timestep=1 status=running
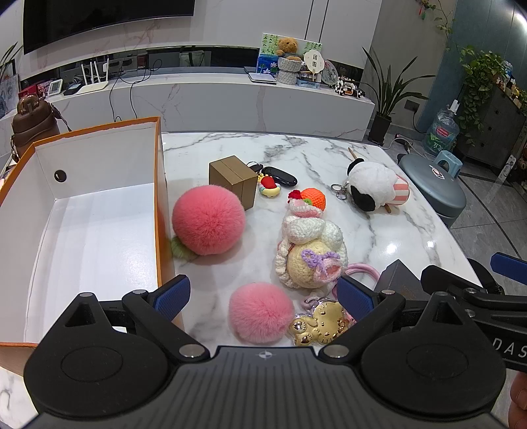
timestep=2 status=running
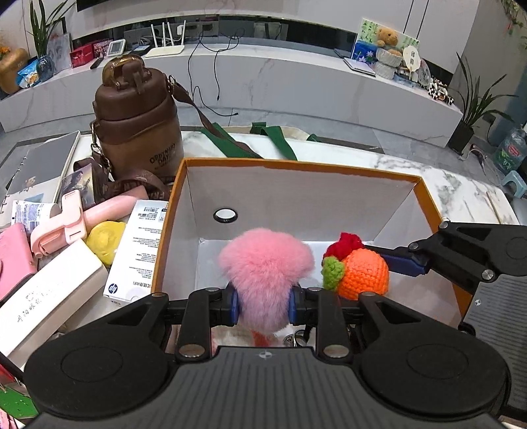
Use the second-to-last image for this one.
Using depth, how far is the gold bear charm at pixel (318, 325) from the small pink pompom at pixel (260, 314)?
Approximately 6.6 centimetres.

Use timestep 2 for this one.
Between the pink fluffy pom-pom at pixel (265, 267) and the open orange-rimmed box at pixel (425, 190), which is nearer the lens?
Going with the pink fluffy pom-pom.

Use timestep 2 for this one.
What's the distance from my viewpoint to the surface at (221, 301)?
Somewhere near 10.4 centimetres.

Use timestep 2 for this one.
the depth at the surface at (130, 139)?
About 23.0 centimetres.

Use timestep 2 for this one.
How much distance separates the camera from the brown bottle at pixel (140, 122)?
It's roughly 22.4 centimetres from the lens.

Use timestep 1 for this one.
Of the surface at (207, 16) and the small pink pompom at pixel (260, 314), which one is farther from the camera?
The more distant is the surface at (207, 16).

